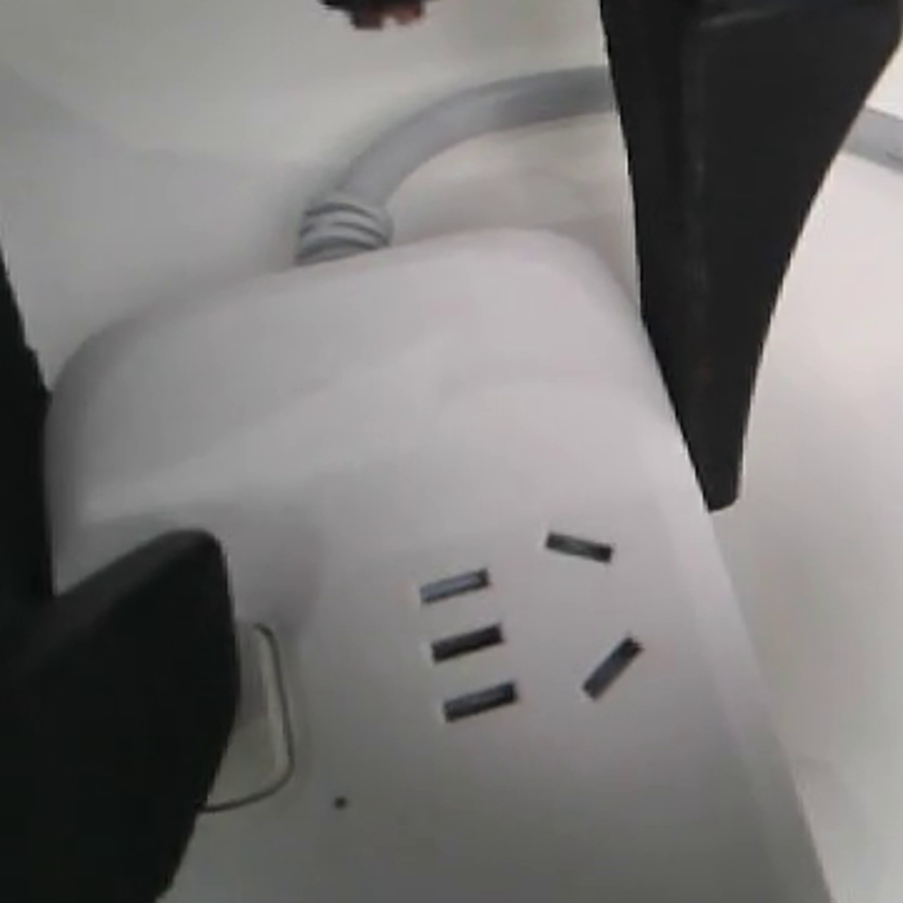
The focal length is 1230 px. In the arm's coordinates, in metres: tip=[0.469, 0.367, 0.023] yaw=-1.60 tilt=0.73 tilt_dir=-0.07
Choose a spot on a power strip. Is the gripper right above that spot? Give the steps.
Power strip: pixel (539, 801)
Where the gripper would land: (641, 702)
Gap right in the image ≈ -0.010 m
Gap up in the image ≈ -0.010 m
Image right, in the arm's axes = (cos(yaw), sin(yaw)) = (cos(-1.60), sin(-1.60)) = (-0.029, -1.000)
Image up, in the arm's axes = (-sin(yaw), cos(yaw)) = (1.000, -0.029)
Move = gap right × image right + gap up × image up = -0.010 × (-0.029, -1.000) + (-0.010) × (1.000, -0.029) = (-0.010, 0.010) m
Goal = tip + move = (0.469, 0.367) + (-0.010, 0.010) = (0.459, 0.377) m
Length of the move = √((-0.010)² + 0.010²) = 0.014 m
Lined up (within 0.02 m)? 0.014 < 0.02, so yes
